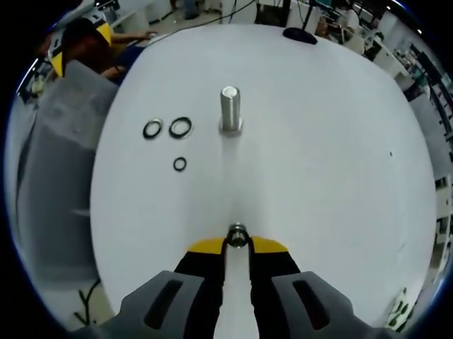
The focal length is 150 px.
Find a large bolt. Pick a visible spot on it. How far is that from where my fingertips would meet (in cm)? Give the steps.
Where the fingertips would meet: at (236, 239), depth ~ 12.5 cm
Large bolt: at (230, 107), depth ~ 13.9 cm
Ahead = object depth - fingertip depth = 13.9 - 12.5 = 1.4 cm
Right of the fingertips ~ -0.6 cm
Down from the fingertips ~ -12.5 cm
Straight-line distance = sqrt(ahead**2 + right**2 + down**2) = sqrt(1.4**2 + (-0.6)**2 + (-12.5)**2) = 12.6 cm
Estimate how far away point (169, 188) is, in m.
0.171
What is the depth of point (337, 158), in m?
0.179
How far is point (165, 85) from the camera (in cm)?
21.9
